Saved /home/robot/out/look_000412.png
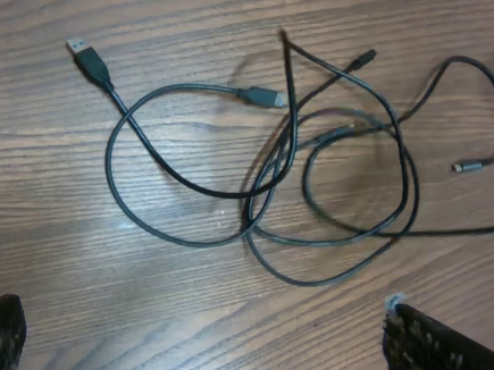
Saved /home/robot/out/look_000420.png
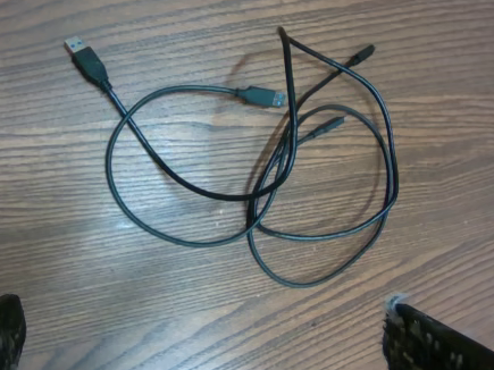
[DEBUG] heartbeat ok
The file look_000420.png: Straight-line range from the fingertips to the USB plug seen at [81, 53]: 0.246 m.
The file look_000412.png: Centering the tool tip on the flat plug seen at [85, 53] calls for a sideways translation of 0.094 m to the left.
